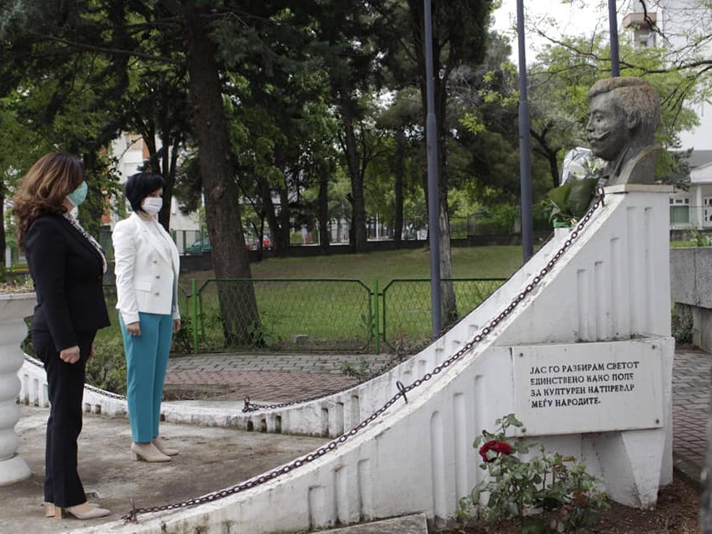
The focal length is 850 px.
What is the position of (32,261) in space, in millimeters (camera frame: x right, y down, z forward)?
(-1776, -32, 4634)

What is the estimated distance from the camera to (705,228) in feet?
141

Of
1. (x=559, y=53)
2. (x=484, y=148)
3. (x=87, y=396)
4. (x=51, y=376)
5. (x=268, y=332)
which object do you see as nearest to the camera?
(x=51, y=376)

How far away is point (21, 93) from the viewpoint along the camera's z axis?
24.0 metres

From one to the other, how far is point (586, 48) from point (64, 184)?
54.5 feet

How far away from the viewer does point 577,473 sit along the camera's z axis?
4.34 metres

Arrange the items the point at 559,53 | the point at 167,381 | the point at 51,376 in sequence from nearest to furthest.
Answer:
the point at 51,376, the point at 167,381, the point at 559,53

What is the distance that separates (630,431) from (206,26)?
11954 millimetres

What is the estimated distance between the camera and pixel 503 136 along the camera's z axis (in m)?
42.6

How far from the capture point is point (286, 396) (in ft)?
31.7

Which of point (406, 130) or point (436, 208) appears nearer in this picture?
point (436, 208)

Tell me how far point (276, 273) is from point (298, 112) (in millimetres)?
22416

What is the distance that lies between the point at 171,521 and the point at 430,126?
401 inches

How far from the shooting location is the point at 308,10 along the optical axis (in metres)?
15.1

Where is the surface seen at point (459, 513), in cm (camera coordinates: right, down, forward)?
(55, 130, 448)

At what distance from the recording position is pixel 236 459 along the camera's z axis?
5.95 meters

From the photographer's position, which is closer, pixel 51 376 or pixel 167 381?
pixel 51 376

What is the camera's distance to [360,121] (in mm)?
17626

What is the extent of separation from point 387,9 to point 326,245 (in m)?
30.4

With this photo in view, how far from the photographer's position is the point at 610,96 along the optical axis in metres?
5.49

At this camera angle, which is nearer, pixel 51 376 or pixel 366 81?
pixel 51 376

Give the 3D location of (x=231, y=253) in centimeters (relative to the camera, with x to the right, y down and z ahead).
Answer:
(-234, -25, 1590)

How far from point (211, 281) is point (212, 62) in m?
4.07
